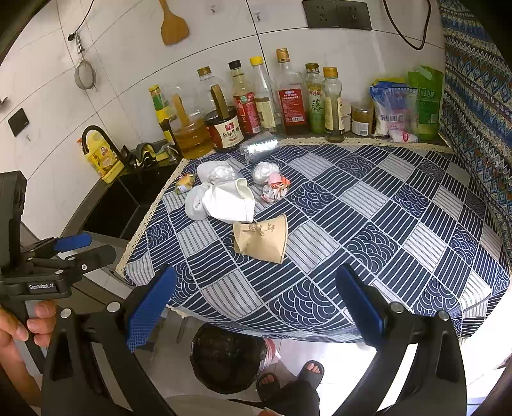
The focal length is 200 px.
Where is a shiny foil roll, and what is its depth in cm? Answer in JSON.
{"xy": [264, 143], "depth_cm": 45.1}
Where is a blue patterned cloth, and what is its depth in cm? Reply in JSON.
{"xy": [402, 214], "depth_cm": 28.0}
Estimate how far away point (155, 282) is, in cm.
8.9
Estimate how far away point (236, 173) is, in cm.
39.4
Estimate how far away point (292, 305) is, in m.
0.243
